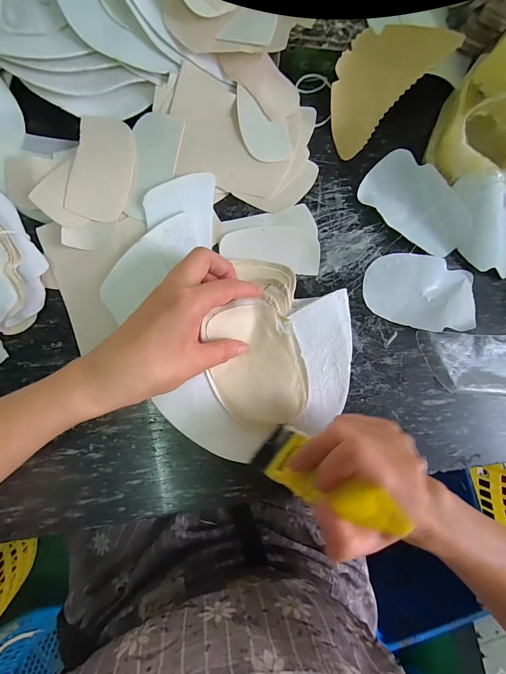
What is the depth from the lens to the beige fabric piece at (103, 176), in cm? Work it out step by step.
Edge pixels: (113, 119), (90, 220)
Actual span across the line of sight ≈ 8.9 cm
Span in pixels = √((113 - 90)² + (220 - 119)²) = 104 px
Focal length ≈ 310 px
Depth = focal length × actual span / span in pixels = 310 × 8.9 / 104 = 26.5 cm
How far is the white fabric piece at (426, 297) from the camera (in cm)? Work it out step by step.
Edge pixels: (362, 286), (474, 300)
Actual span across the line of sight ≈ 10.8 cm
Span in pixels = √((474 - 362)² + (300 - 286)²) = 113 px
Depth = focal length × actual span / span in pixels = 310 × 10.8 / 113 = 29.6 cm
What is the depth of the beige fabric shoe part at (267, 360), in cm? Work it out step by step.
Edge pixels: (242, 260), (262, 430)
Actual span across the line of sight ≈ 14.7 cm
Span in pixels = √((262 - 242)² + (430 - 260)²) = 171 px
Depth = focal length × actual span / span in pixels = 310 × 14.7 / 171 = 26.6 cm
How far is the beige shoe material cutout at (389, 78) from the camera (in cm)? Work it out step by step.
Edge pixels: (456, 31), (338, 155)
Actual span across the line of sight ≈ 16.6 cm
Span in pixels = √((456 - 338)² + (155 - 31)²) = 171 px
Depth = focal length × actual span / span in pixels = 310 × 16.6 / 171 = 30.1 cm
